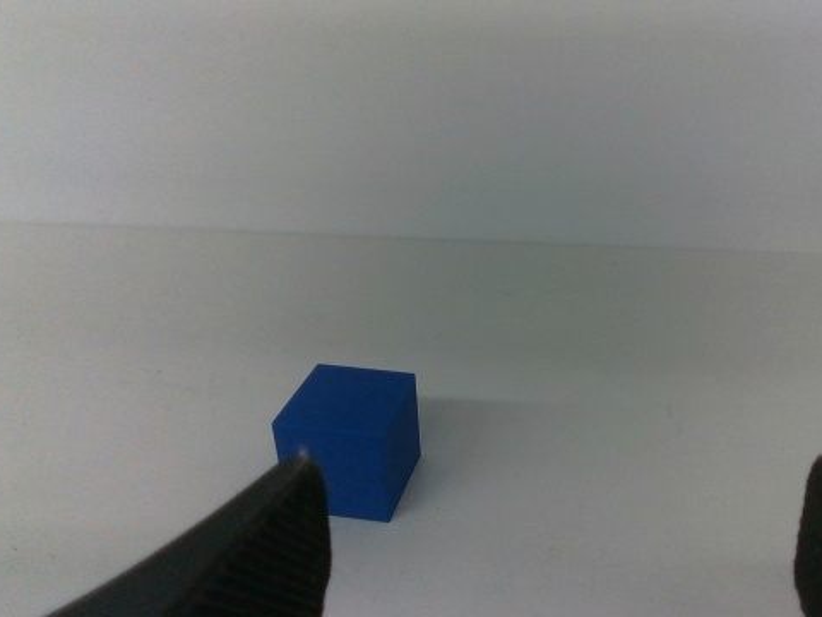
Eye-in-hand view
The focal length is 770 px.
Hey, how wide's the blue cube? 7.4 cm
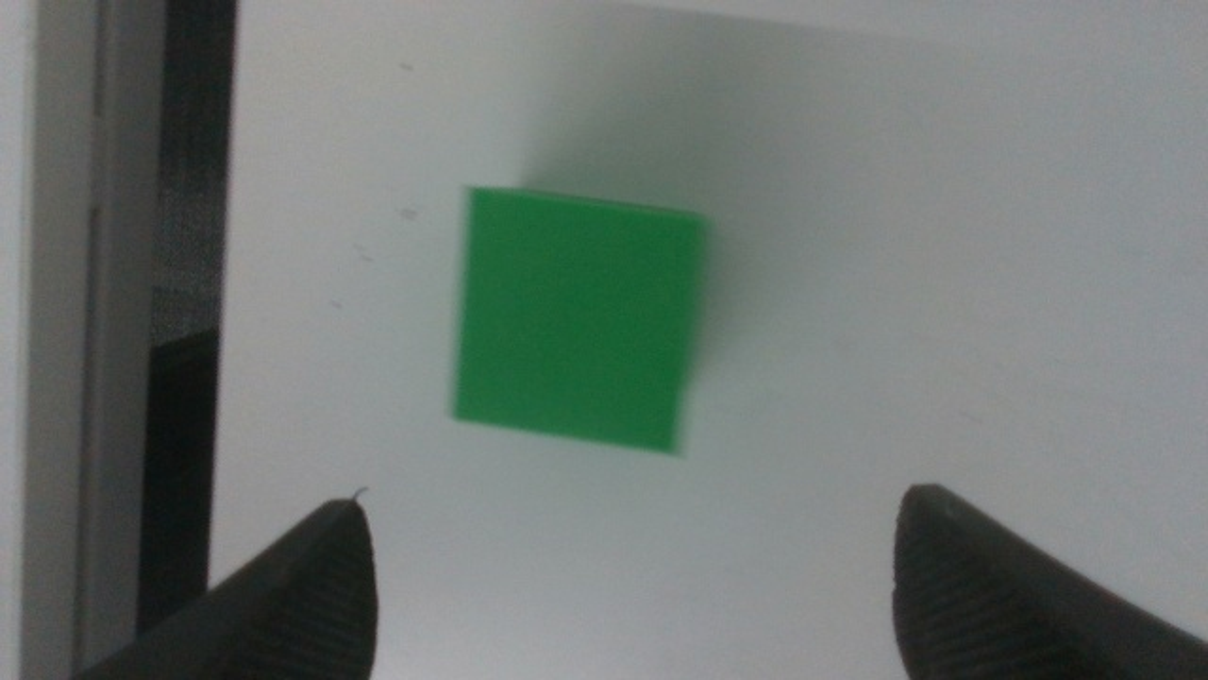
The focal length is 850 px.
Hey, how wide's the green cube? 5.2 cm
